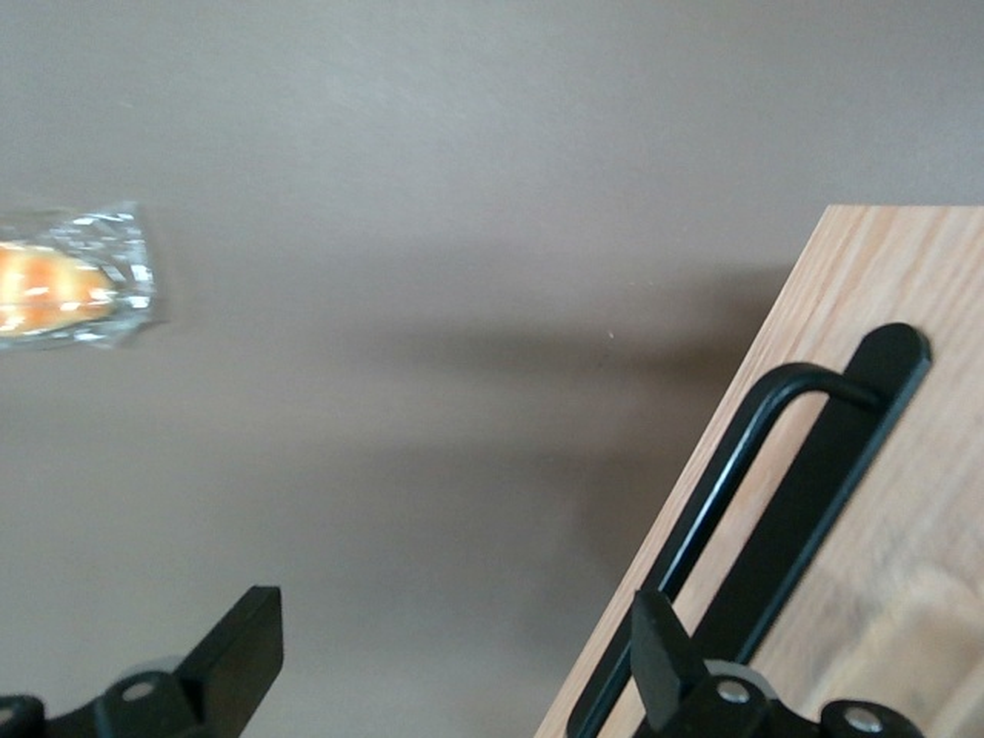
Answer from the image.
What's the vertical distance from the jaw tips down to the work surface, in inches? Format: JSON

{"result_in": 10.9}

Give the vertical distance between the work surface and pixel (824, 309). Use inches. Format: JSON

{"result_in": 7.7}

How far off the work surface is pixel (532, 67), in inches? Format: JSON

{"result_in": 0.0}

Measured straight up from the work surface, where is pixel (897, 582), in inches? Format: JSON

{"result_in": 11.0}

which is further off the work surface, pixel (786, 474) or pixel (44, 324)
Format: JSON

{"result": "pixel (786, 474)"}

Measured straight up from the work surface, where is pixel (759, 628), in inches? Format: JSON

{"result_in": 10.3}

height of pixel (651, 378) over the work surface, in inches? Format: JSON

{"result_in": 0.0}

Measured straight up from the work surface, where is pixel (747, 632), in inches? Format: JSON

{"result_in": 10.2}

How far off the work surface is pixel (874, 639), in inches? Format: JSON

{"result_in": 11.2}

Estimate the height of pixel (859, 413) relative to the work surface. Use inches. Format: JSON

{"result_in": 9.6}

